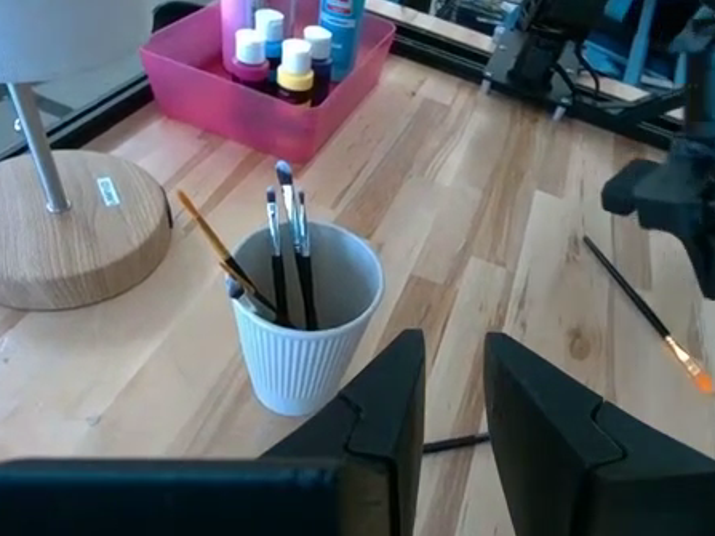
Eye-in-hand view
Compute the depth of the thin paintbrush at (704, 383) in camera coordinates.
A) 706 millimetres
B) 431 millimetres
B) 431 millimetres
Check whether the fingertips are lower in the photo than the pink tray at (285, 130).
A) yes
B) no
A) yes
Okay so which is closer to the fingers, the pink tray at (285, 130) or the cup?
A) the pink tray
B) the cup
B) the cup
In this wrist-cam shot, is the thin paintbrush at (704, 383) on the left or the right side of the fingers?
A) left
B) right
B) right
